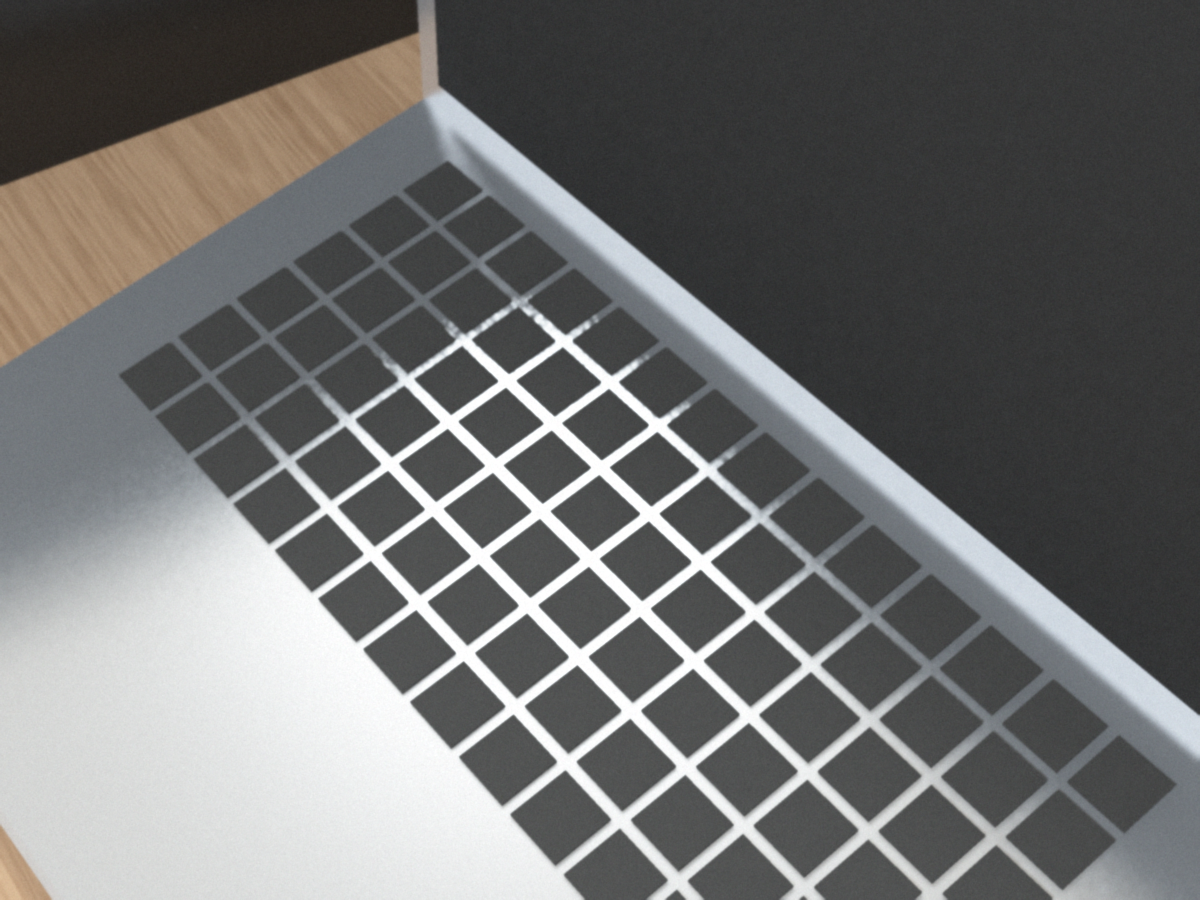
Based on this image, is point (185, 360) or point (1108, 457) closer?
point (1108, 457)

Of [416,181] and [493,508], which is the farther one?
[416,181]

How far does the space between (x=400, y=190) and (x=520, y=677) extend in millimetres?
164

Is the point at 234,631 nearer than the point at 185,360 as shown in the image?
Yes

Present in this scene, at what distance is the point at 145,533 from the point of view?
0.47 m

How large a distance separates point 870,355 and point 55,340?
224 mm

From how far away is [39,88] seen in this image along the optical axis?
0.55m

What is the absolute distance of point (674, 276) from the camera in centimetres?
49.0

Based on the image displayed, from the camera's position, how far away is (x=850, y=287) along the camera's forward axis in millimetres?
431

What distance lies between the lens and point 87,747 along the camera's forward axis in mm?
438

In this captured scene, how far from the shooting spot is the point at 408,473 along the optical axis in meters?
0.47

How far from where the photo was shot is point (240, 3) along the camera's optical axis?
21.79 inches

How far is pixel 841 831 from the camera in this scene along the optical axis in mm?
405

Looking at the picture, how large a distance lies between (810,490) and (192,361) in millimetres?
170

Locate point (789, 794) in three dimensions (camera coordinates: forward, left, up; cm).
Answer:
(41.2, -4.1, -7.5)

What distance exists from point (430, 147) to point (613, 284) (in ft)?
0.25

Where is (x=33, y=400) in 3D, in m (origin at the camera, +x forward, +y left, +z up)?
(0.501, 0.151, 0.013)

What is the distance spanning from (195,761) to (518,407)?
120 mm

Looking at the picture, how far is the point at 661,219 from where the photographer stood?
1.581 feet

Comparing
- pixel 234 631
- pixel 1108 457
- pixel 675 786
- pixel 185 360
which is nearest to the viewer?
pixel 1108 457

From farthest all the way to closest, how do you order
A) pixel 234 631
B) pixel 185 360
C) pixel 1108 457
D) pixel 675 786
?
1. pixel 185 360
2. pixel 234 631
3. pixel 675 786
4. pixel 1108 457

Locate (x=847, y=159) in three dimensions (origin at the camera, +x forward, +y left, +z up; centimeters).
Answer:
(41.0, -5.4, 6.3)

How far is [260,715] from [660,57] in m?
0.18
